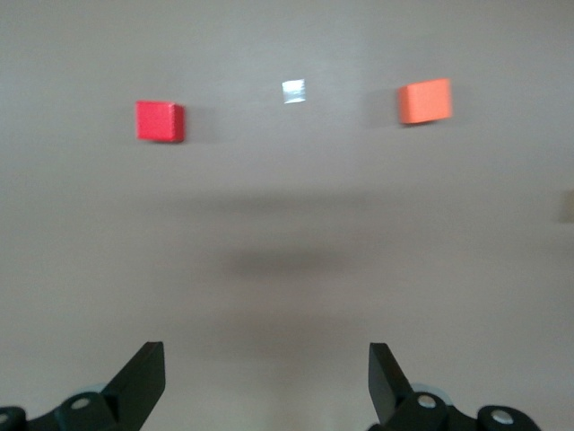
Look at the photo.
Operator: Always grabbing the leftmost remaining item in view, which of the orange block at column 425, row 101 or the red block at column 160, row 120 gets picked second?
Robot: the orange block
Operator: After swapping the positions of the red block at column 160, row 120 and the orange block at column 425, row 101 in an editor, which side of the orange block at column 425, row 101 is the red block at column 160, row 120 on, right or left?
Robot: right
